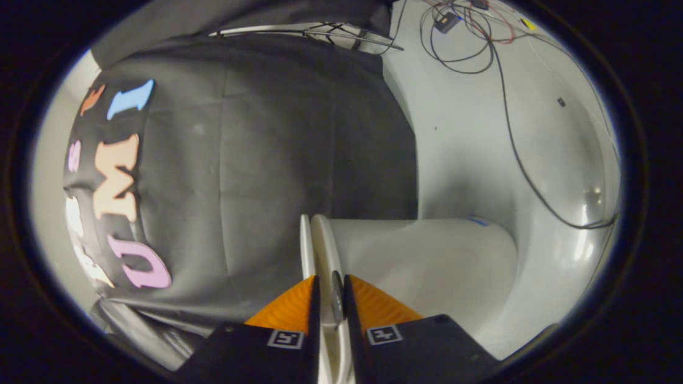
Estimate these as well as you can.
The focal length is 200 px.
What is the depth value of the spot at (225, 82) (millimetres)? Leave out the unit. 443
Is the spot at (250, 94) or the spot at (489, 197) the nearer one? spot at (489, 197)
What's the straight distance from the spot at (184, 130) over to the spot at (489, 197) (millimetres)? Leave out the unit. 861
